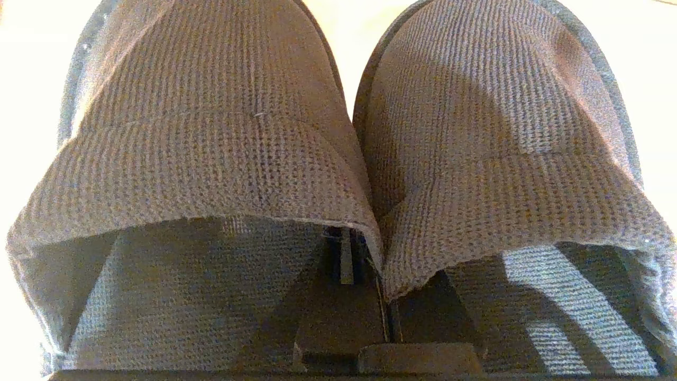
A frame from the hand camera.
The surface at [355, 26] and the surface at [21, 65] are 259 millimeters apart.
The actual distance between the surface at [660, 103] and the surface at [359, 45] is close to 249 millimeters.
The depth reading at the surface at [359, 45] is 260 millimeters.
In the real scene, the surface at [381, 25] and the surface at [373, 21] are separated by 7 millimeters, point to point.
